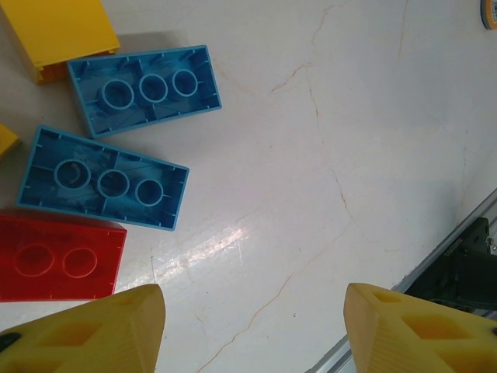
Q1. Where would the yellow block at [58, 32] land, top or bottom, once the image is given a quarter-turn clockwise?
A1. top

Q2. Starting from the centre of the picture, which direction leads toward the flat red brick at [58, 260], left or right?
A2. left

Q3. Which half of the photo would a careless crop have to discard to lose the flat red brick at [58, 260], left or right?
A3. left

